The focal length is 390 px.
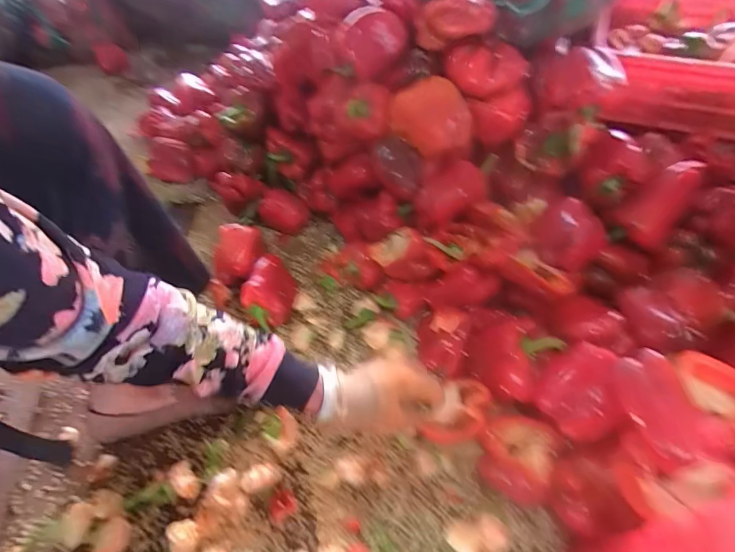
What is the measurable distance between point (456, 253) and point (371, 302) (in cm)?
17.8

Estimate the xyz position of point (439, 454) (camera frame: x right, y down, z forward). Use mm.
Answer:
(99, 245, 539)

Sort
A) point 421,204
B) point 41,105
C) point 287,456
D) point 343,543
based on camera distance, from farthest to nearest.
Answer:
point 421,204 > point 287,456 > point 343,543 > point 41,105

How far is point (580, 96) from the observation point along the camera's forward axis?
60.6 cm

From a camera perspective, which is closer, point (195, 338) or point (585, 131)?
point (195, 338)

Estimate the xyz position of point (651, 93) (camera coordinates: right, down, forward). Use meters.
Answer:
(0.506, -0.325, 0.699)

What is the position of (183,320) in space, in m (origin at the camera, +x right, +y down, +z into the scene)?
(-0.167, 0.040, 0.355)

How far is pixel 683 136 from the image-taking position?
701mm

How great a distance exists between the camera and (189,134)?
0.88 metres

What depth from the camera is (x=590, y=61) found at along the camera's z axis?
600 millimetres

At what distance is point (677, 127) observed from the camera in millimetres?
718

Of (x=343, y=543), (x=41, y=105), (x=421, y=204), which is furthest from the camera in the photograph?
(x=421, y=204)

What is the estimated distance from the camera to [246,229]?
717 mm

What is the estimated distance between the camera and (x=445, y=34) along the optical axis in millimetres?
643

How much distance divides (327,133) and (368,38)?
17.2 cm

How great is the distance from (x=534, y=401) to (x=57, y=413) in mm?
698

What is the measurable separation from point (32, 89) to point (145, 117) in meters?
0.82

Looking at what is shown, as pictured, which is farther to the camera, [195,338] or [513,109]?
[513,109]

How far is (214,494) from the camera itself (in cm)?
49.8

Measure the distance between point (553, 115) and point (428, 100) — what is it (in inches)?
7.94

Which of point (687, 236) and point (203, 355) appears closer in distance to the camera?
point (203, 355)

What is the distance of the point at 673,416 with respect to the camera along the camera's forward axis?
1.311 ft
